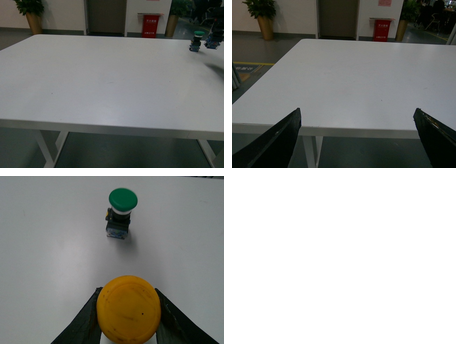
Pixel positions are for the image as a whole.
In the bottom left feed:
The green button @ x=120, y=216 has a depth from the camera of 18.4 centimeters.
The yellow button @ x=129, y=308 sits 7.4 centimeters from the camera.
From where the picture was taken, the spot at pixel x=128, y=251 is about 22.8 centimeters away.
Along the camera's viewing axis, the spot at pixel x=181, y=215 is 27.0 centimeters out.
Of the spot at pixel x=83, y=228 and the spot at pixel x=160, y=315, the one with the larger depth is the spot at pixel x=83, y=228.
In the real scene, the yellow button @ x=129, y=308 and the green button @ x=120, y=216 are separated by 13.9 centimeters, point to point.
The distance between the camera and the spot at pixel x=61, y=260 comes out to 21.1 centimeters.
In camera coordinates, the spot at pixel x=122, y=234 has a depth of 22.3 centimeters.
